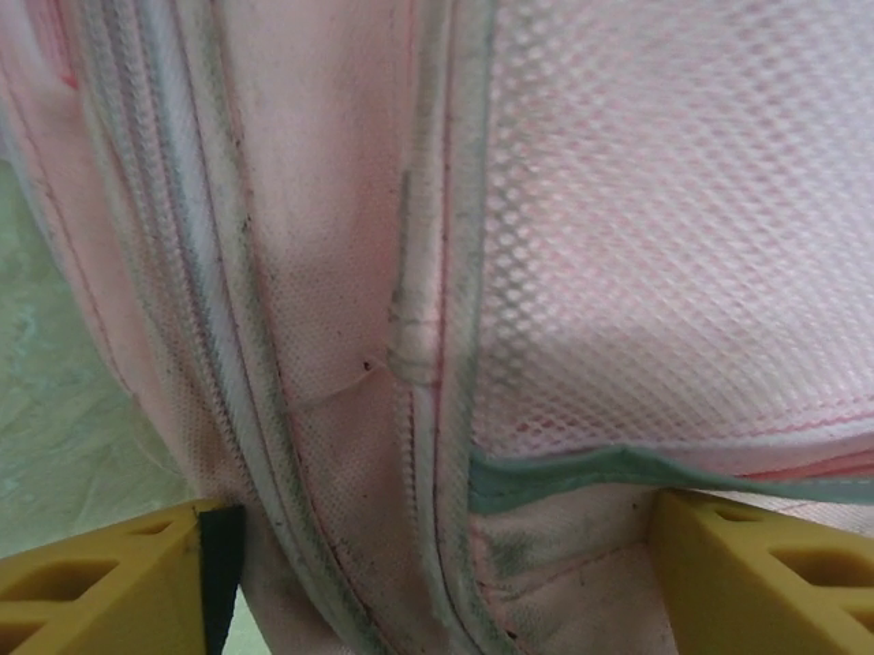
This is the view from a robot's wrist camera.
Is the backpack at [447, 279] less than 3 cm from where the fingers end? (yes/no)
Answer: No
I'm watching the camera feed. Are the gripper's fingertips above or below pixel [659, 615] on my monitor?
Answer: Above
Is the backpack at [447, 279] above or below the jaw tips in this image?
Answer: Above
